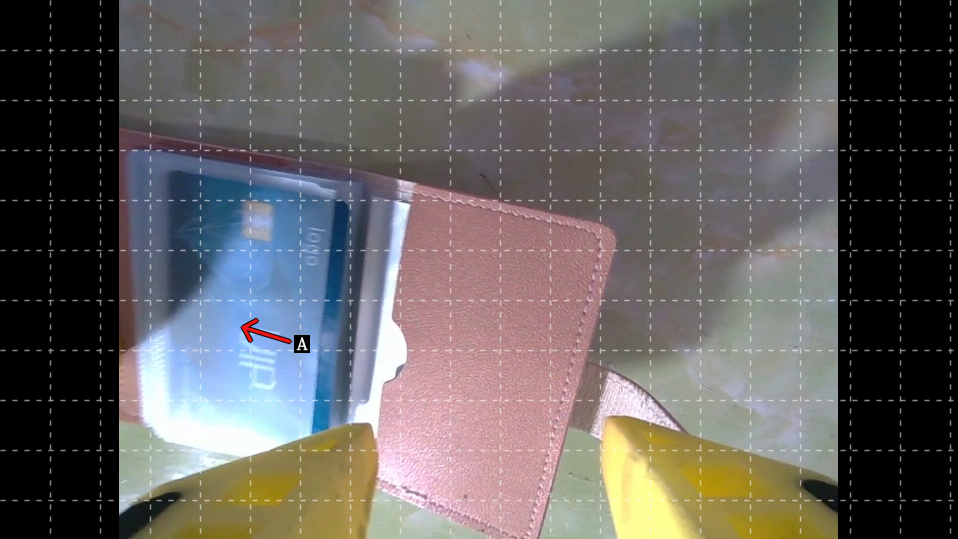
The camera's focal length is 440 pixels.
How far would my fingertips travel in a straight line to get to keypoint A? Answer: 3.5 in
